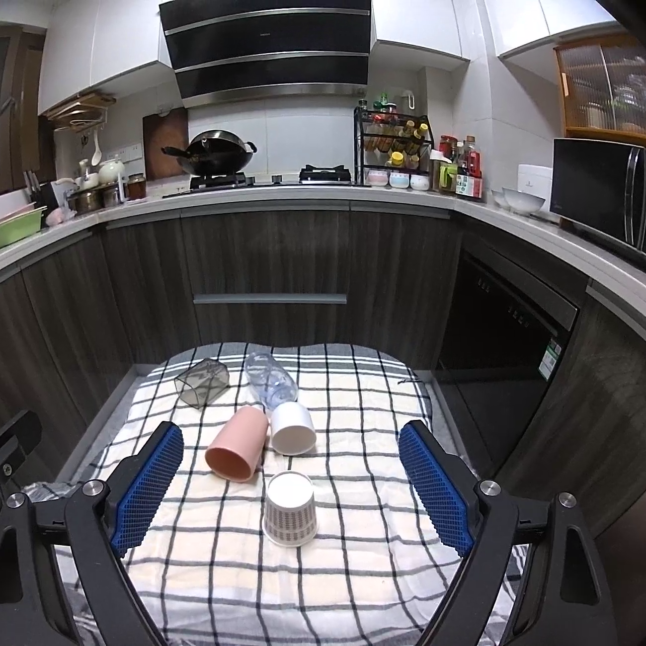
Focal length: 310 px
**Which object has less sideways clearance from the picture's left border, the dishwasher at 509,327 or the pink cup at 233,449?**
the pink cup

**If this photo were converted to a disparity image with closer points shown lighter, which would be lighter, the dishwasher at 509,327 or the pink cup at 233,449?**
the pink cup

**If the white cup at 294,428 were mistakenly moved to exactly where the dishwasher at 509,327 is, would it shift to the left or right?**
right

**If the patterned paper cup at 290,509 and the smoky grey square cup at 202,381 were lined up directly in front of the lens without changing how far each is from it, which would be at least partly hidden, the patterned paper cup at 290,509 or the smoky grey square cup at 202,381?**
the smoky grey square cup

